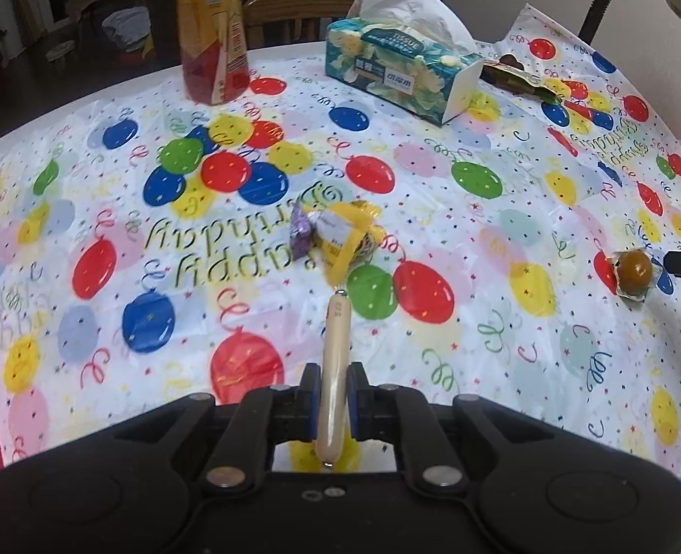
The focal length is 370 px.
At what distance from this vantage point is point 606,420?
0.197 m

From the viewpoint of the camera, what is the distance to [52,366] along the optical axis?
0.186 metres

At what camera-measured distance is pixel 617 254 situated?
279mm

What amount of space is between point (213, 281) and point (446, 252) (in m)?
0.164

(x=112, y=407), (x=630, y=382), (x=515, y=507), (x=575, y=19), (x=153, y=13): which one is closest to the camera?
(x=515, y=507)

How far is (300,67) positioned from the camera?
1.302 feet

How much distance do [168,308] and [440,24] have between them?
1.176 ft

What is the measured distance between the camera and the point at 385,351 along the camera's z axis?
0.710 ft

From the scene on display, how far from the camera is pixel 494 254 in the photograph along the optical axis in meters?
0.264

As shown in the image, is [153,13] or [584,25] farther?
[153,13]

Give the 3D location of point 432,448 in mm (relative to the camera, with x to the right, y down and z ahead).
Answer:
(19, 35, 68)

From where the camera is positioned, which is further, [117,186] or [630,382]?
[117,186]

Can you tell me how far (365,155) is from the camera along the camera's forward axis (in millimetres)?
312

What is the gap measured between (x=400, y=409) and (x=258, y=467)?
0.043 m

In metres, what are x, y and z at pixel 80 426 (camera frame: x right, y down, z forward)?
(-0.158, 0.090, 0.169)

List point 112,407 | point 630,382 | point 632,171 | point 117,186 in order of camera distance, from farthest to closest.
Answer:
1. point 632,171
2. point 117,186
3. point 630,382
4. point 112,407

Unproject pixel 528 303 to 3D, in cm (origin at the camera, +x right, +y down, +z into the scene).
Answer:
(13.7, 1.9, 24.3)

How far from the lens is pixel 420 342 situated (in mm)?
221

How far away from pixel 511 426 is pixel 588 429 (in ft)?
0.615

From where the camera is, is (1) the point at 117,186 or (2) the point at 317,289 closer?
(2) the point at 317,289

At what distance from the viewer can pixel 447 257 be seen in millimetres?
258

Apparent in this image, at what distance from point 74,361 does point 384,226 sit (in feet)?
0.781

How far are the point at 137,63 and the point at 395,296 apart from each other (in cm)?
238.0
